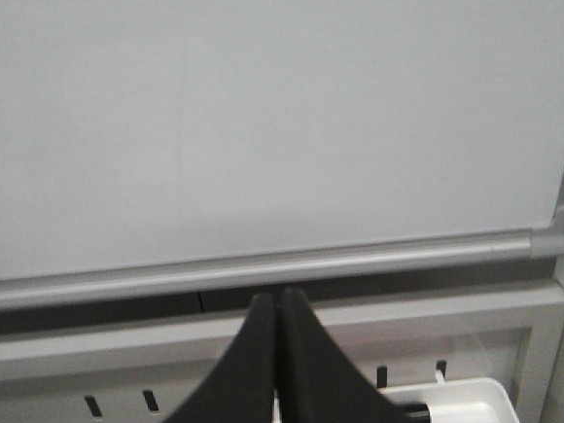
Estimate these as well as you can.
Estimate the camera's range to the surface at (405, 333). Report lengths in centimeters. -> The camera is 30.0 centimeters from the surface at (405, 333).
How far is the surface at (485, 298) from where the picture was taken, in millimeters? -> It's about 296 millimeters away.
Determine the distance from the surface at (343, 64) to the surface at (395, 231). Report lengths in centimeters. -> 9.9 centimeters
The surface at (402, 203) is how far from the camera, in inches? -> Depth: 10.0 inches.
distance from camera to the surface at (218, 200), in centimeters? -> 24.9 centimeters, roughly.
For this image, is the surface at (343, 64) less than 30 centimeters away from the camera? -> yes
